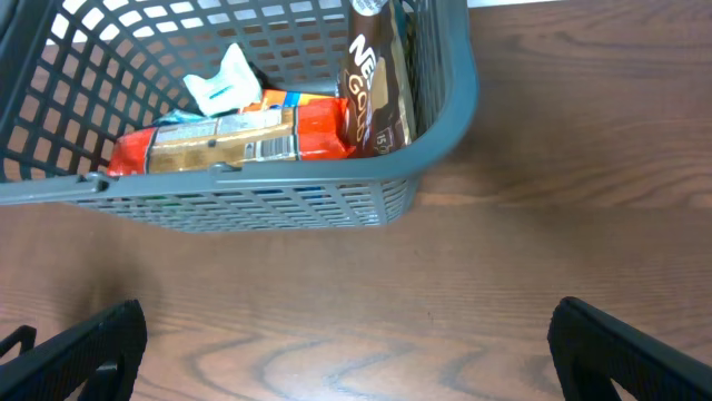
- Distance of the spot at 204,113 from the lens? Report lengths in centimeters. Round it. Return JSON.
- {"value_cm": 52}
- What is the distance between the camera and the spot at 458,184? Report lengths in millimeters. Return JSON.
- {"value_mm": 498}
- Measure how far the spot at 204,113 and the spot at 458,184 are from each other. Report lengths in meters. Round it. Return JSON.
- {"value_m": 0.38}
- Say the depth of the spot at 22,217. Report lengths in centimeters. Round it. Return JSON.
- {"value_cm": 60}
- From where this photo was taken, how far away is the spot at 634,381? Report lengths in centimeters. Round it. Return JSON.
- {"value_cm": 6}
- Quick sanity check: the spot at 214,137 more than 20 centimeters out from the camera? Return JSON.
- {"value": true}
